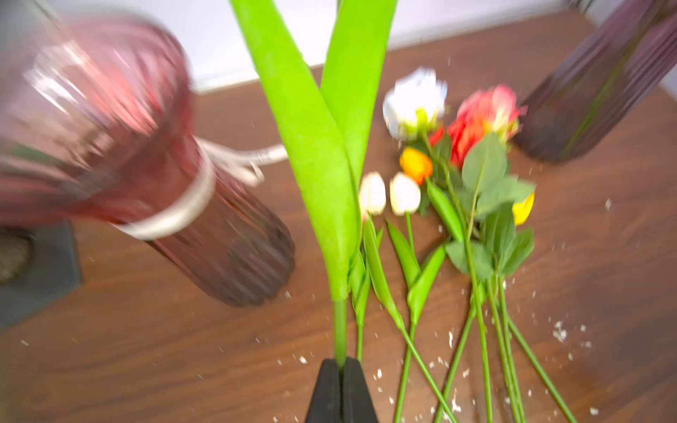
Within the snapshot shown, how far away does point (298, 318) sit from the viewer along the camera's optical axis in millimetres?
271

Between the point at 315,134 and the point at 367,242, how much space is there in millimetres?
214

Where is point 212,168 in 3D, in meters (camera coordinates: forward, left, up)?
(0.142, 0.076, 0.034)

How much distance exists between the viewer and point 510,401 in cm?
23.7

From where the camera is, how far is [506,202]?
26.3cm

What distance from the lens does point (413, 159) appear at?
312mm

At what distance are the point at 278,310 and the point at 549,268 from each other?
336 millimetres

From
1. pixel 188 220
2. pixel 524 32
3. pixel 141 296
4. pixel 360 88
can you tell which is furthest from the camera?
pixel 524 32

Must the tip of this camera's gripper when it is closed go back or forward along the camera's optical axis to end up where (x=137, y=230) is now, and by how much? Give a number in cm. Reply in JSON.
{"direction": "forward", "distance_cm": 2.6}

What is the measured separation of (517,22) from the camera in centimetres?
49.4

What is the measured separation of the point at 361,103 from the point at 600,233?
1.342 ft

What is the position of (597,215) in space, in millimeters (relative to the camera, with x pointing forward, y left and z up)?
(323, -353, 17)

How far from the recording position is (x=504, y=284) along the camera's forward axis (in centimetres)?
28.8

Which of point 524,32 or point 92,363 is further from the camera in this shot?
point 524,32

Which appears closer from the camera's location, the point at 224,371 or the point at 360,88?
the point at 360,88

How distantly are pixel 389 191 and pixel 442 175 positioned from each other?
0.225ft

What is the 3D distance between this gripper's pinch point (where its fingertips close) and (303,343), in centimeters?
18.4

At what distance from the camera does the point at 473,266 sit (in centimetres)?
27.1

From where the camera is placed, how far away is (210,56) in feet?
1.289

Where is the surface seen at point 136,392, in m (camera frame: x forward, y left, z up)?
(0.244, 0.209, -0.158)

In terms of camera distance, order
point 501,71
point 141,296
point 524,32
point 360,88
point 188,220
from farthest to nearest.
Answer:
1. point 524,32
2. point 501,71
3. point 141,296
4. point 188,220
5. point 360,88

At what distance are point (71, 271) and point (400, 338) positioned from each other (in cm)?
40.9

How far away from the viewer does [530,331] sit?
0.268m

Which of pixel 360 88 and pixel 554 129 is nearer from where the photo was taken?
pixel 360 88

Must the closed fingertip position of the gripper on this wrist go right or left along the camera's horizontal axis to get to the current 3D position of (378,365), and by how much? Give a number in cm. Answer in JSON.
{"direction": "right", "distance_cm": 4.3}

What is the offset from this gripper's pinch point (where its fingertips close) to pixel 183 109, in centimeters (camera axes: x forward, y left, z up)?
(0.7, 6.7, 9.9)

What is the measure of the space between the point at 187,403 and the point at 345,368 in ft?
0.841
